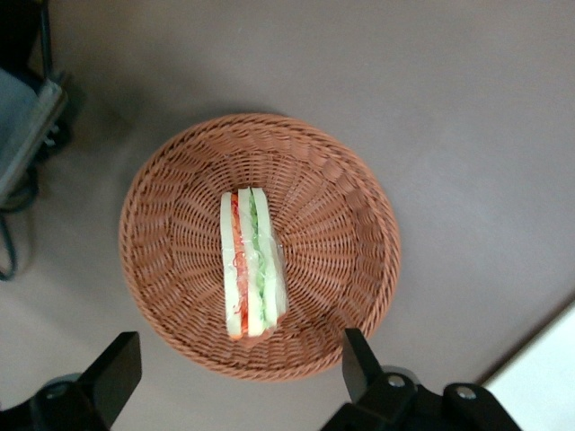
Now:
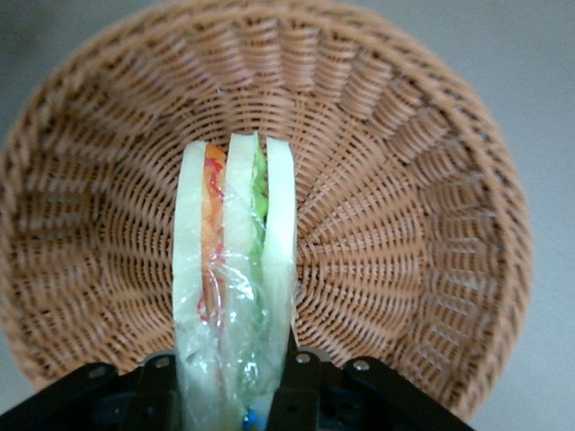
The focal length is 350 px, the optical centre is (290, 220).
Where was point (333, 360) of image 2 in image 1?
[312, 302]
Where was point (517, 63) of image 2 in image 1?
[394, 115]
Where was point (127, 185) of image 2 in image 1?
[182, 212]
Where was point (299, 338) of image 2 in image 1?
[288, 288]
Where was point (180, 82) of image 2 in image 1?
[204, 157]
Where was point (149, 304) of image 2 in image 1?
[202, 277]
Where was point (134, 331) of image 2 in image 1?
[195, 294]
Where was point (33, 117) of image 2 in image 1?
[137, 188]
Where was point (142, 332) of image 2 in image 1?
[200, 294]
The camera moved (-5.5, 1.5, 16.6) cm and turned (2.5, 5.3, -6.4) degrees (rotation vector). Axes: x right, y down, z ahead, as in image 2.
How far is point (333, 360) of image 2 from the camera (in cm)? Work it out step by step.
In image 1: (312, 302)
Lens distortion: small
Without the rotation = (312, 302) rotated by (-2.5, -5.3, 6.4) degrees = (269, 318)
Shift in x = 269 - 333 = -64 px
Pixels from centre = 269 - 290 = -21 px
Depth = (focal length * move right - pixels from centre * move ahead) / shift = (350 * (-5.5) - (-21) * 16.6) / (-64) = (-1925 - (-348.6)) / (-64) = -1576.4 / (-64) = 24.6 cm
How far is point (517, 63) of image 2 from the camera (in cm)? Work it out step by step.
In image 1: (394, 115)
Lens distortion: small
Without the rotation = (394, 115) rotated by (-2.5, -5.3, 6.4) degrees = (368, 144)
Shift in x = 368 - 517 = -149 px
Pixels from centre = 368 - 290 = 78 px
Depth = (focal length * move right - pixels from centre * move ahead) / shift = (350 * (-5.5) - 78 * 16.6) / (-149) = (-1925 - 1294.8) / (-149) = -3219.8 / (-149) = 21.6 cm
